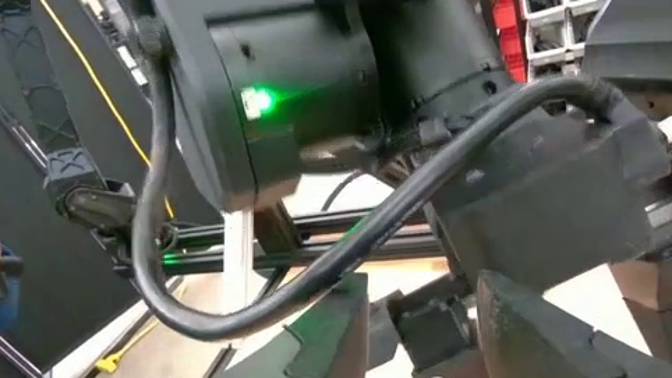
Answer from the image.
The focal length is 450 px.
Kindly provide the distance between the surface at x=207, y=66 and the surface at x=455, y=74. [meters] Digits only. 0.072
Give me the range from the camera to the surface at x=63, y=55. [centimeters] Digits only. 203.0
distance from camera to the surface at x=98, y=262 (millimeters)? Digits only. 2151
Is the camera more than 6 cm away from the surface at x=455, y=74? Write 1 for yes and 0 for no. 1
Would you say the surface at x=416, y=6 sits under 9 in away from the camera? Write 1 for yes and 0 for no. 1
